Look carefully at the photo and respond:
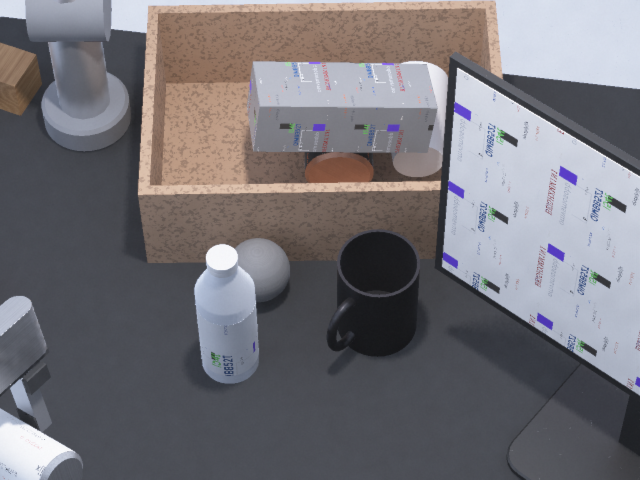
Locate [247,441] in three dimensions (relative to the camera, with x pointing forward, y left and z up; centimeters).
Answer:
(188.4, 7.2, -20.1)

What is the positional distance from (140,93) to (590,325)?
65.8 cm

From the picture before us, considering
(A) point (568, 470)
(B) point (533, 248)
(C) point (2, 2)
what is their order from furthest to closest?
(C) point (2, 2) → (A) point (568, 470) → (B) point (533, 248)

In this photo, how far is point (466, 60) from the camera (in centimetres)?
160.8

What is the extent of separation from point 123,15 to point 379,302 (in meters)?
1.522

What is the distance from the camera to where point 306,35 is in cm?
209.4

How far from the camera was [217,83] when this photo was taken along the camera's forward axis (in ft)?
7.072

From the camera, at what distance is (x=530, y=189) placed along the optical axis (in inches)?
65.40

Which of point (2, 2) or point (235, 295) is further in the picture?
point (2, 2)

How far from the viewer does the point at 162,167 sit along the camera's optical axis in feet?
6.840

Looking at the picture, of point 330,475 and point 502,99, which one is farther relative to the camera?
point 330,475

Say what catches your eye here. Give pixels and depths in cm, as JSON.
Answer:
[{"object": "ball", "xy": [264, 267], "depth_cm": 193.3}, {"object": "bottle", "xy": [227, 318], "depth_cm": 182.7}]

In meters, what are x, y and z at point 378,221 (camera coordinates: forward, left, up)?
(1.958, -0.061, 0.019)

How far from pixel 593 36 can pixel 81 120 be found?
4.492 ft

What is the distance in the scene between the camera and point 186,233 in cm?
197.0

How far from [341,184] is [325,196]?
0.020 meters

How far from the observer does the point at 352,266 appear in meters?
1.933

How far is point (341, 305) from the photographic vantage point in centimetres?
186.5
